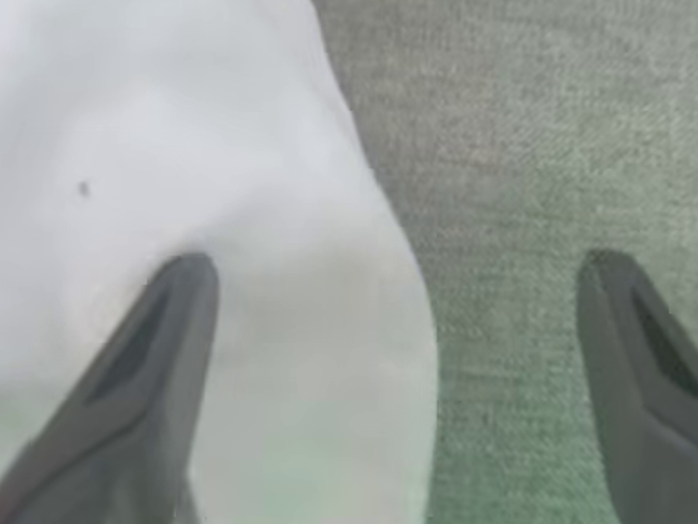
how far away is the white sleeve near column 71, row 182 from the camera in this shot
(in inches)
=> Approximately 3.9 inches.
Say the depth of the spot at column 332, row 182. (in inches)
=> Approximately 4.0 inches.
How far from the camera would you say the spot at column 350, row 214 is? (in inches)
=> Approximately 4.0 inches.
So how far away from us is the spot at column 78, row 271 in this picture? (in inches)
=> Approximately 4.1 inches.
Which one is less deep in the scene, the spot at column 155, row 194 or the spot at column 49, row 523?
=> The spot at column 49, row 523.
distance from camera to the spot at column 553, row 86? (in inches)
=> Approximately 5.3 inches.
